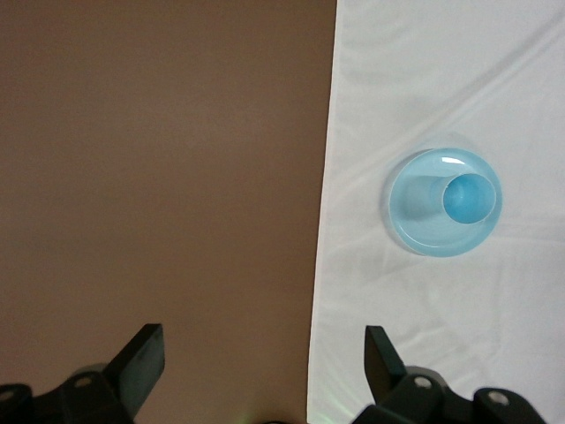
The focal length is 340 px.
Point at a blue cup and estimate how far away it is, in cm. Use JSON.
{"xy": [468, 197], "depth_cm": 53.0}
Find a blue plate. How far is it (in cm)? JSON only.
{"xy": [407, 215], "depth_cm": 58.3}
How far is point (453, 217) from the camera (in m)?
0.506
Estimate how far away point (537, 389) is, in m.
0.618
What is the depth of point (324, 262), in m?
0.610
